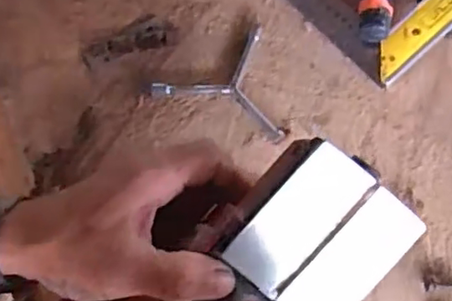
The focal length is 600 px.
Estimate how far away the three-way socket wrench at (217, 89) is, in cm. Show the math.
Edge pixels: (151, 85), (284, 138)
Actual size across the view ≈ 13.3 cm
Apparent size = sqrt((284 - 151)^2 + (138 - 85)^2) = 143 px
Distance from the camera = focal length * actual size / apparent size = 600 * 13.3 / 143 = 55.8 cm
